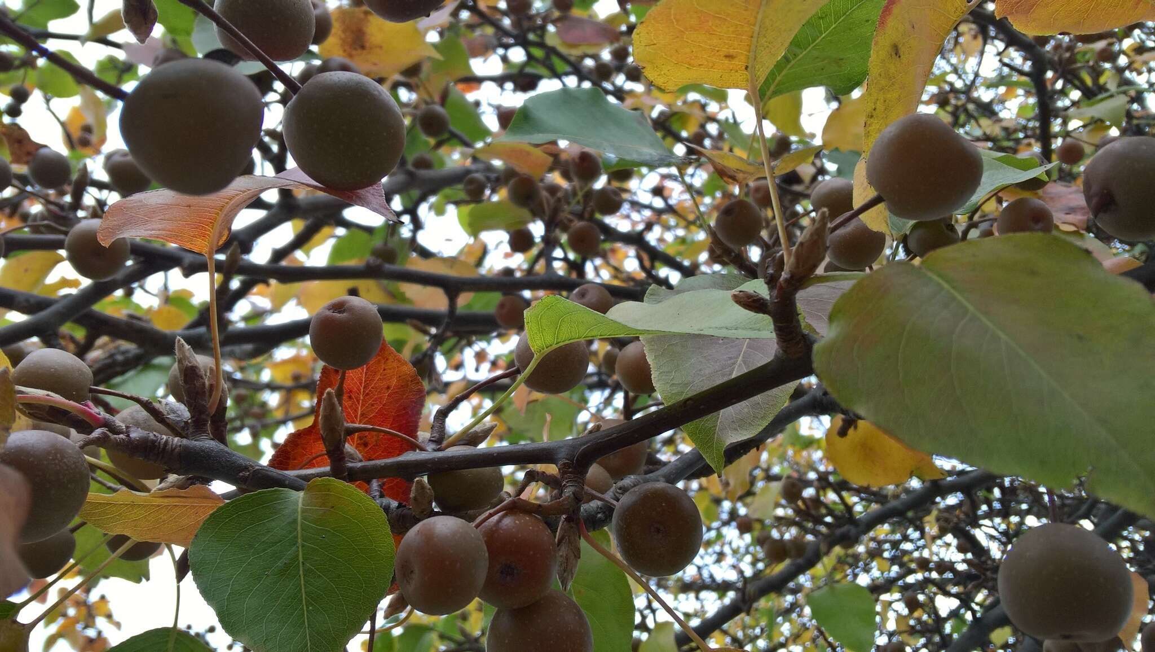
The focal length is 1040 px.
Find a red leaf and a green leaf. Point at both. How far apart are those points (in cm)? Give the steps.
Red leaf: at (369, 407), depth ≈ 14.8 cm
Green leaf: at (588, 125), depth ≈ 17.8 cm
Difference in the image plane ≈ 5.6 cm
Depth difference = 17.8 − 14.8 = 3.0 cm
Total distance = √(difference in the image plane² + depth difference²) = √(5.6² + 3.0²) = 6.4 cm
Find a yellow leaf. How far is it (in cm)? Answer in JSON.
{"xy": [153, 513], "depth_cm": 11.9}
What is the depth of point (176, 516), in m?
0.121
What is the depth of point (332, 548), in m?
0.112
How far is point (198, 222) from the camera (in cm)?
13.2
